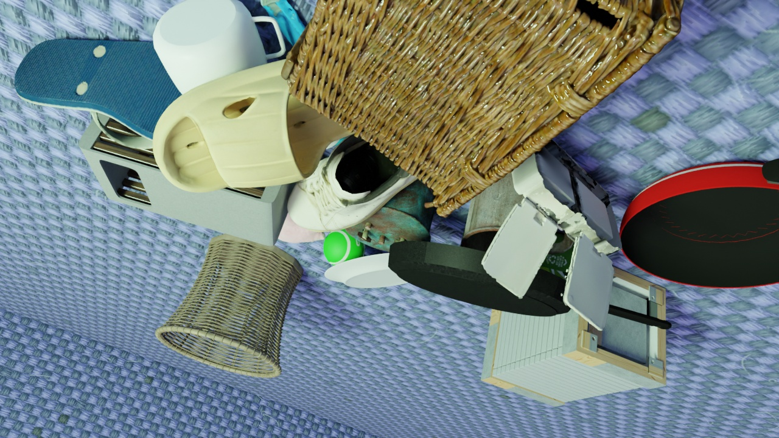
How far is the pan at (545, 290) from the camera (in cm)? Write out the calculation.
Edge pixels: (389, 254), (670, 326)
Actual size ≈ 35.1 cm
Size in the image = sqrt((670 - 389)^2 + (326 - 254)^2) = 290 px
Focal length ≈ 560 px
Depth = focal length * actual size / size in the image = 560 * 35.1 / 290 = 67.8 cm
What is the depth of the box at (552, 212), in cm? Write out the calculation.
Edge pixels: (565, 153), (517, 297)
Actual size ≈ 15.3 cm
Size in the image = sqrt((565 - 517)^2 + (297 - 153)^2) = 152 px
Depth = focal length * actual size / size in the image = 560 * 15.3 / 152 = 56.4 cm
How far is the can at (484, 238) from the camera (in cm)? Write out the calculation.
Edge pixels: (463, 237), (567, 270)
Actual size ≈ 14.3 cm
Size in the image = sqrt((567 - 463)^2 + (270 - 237)^2) = 109 px
Depth = focal length * actual size / size in the image = 560 * 14.3 / 109 = 73.5 cm
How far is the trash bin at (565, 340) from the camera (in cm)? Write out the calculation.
Edge pixels: (483, 364), (665, 330)
Actual size ≈ 28.5 cm
Size in the image = sqrt((665 - 483)^2 + (364 - 330)^2) = 185 px
Depth = focal length * actual size / size in the image = 560 * 28.5 / 185 = 86.3 cm
